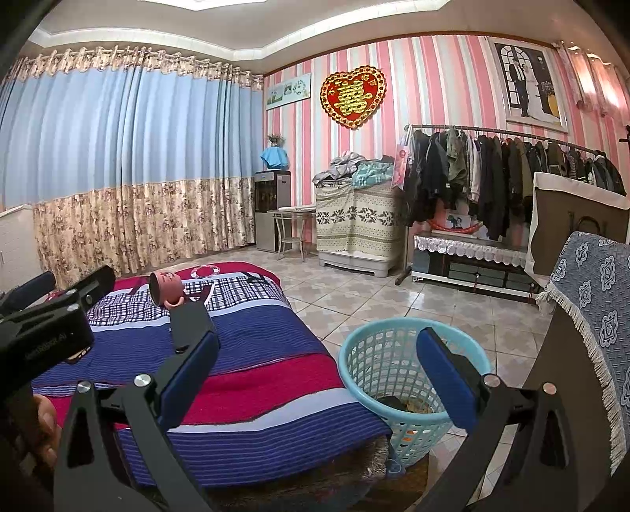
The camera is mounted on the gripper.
the blue basket at 378,362 camera distance: 0.45m
d_depth(the spot at 321,204, the spot at 503,165): 1.00m
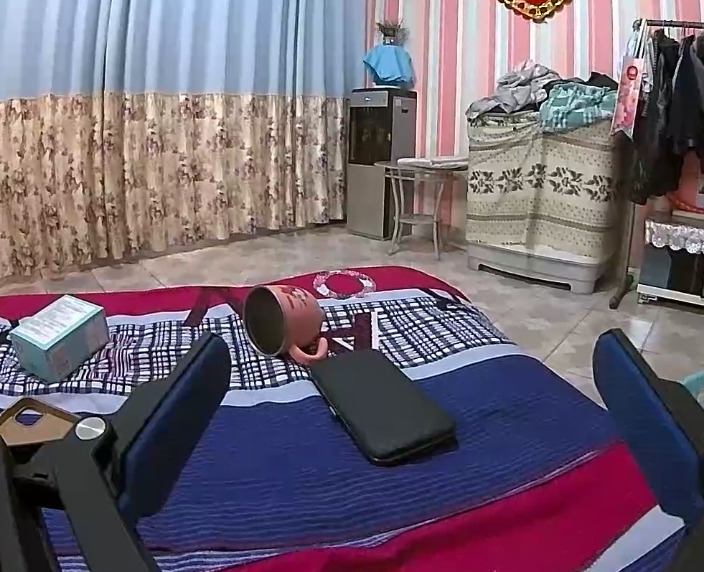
the small teal box at 59,339 camera distance: 0.40m
d_depth(the black phone at 385,410, the striped blanket at 280,474): 0.06m
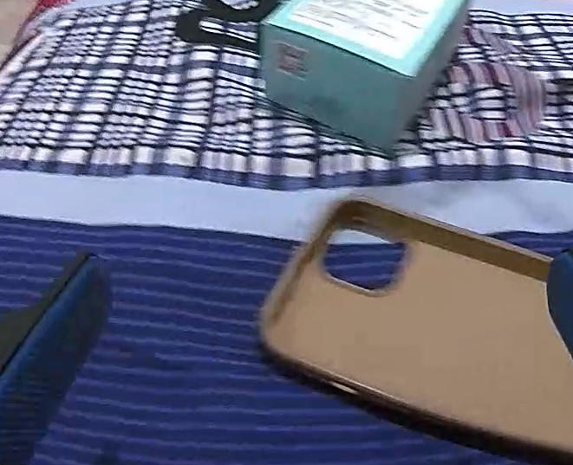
the tan phone case at 457,352 camera distance: 0.17m
d_depth(the black strap at 227,15, the spot at 504,413): 0.13m
